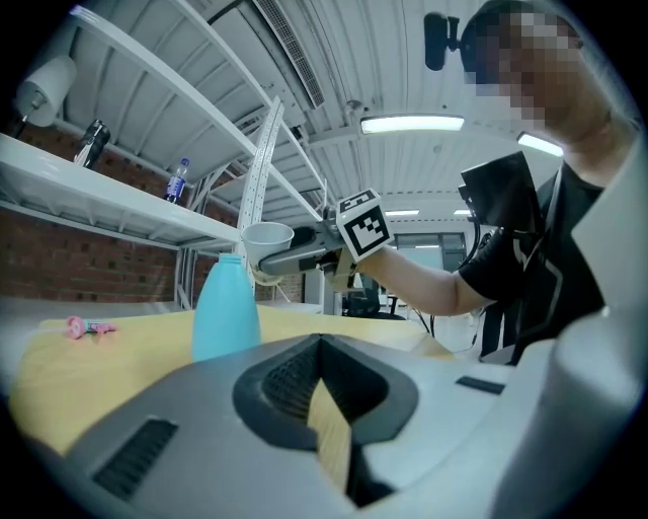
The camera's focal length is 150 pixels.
[INFO] range delta the surface at 332,180 minus the surface at 246,340: 110.2 inches
[INFO] the surface at 244,153–the surface at 272,309 distance: 28.4 inches
[INFO] distance camera to the surface at 272,309: 20.6 inches
[INFO] the surface at 244,153 camera range: 23.6 inches
[INFO] the surface at 305,202 depth estimate: 44.1 inches
[INFO] viewer distance to the surface at 243,166: 46.9 inches
[INFO] depth reading for the surface at 264,212: 50.6 inches
